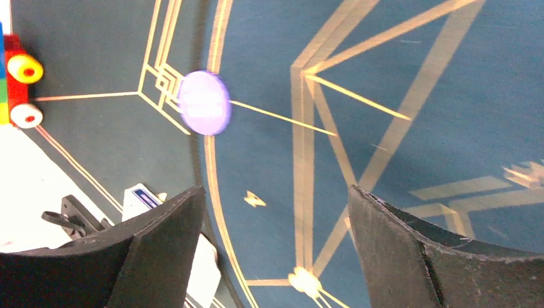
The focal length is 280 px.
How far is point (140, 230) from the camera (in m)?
0.086
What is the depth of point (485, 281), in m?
0.052
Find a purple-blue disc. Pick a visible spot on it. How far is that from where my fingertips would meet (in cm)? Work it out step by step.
Where the fingertips would meet: at (273, 207), depth ≈ 14.8 cm
Purple-blue disc: at (204, 105), depth ≈ 20.4 cm
Ahead = object depth − fingertip depth = 20.4 − 14.8 = 5.6 cm
Right of the fingertips ≈ -5.1 cm
Down from the fingertips ≈ -6.4 cm
Distance = √(ahead² + right² + down²) = √(5.6² + (-5.1)² + (-6.4)²) = 9.9 cm
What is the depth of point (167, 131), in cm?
24.5
